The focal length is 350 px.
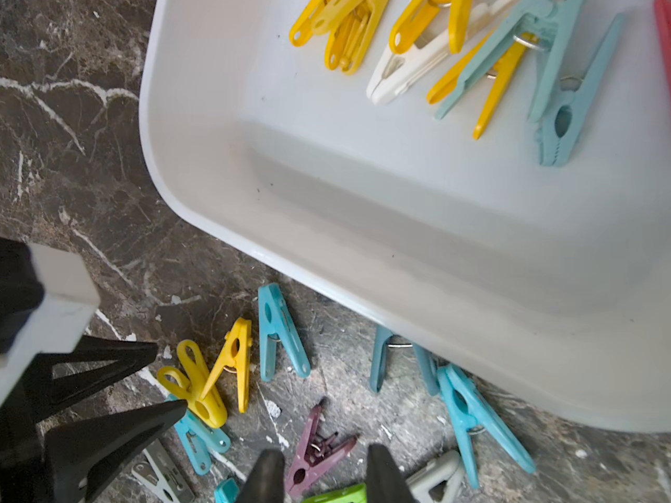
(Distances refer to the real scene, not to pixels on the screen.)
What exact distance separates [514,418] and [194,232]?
0.216 metres

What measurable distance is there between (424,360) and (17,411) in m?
0.191

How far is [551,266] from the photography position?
0.530 feet

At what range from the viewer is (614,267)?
0.502 feet

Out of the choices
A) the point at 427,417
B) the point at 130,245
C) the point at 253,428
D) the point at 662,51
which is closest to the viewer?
the point at 662,51

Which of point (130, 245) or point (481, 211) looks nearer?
point (481, 211)

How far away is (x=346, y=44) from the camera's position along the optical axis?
0.607 ft

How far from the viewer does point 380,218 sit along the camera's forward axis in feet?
0.619

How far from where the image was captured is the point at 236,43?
7.67 inches

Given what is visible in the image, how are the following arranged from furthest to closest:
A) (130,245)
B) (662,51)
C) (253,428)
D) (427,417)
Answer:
(130,245)
(253,428)
(427,417)
(662,51)

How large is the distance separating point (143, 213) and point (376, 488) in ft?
0.810

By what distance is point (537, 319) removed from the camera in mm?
160

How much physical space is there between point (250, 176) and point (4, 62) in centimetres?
29.4

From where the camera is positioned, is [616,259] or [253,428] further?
[253,428]

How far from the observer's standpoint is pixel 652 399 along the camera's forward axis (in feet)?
0.336

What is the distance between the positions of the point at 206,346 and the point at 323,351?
0.295 ft

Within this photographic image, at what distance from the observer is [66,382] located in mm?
212

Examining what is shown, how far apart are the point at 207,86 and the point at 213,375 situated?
156mm

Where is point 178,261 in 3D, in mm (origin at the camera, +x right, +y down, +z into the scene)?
(-113, 7, 247)

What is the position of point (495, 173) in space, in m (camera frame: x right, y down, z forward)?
(0.074, -0.034, 0.168)

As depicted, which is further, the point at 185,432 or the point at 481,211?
the point at 185,432

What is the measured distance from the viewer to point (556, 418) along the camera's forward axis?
16.5 centimetres

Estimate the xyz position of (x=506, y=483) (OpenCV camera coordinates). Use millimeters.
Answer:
(84, 108, 174)
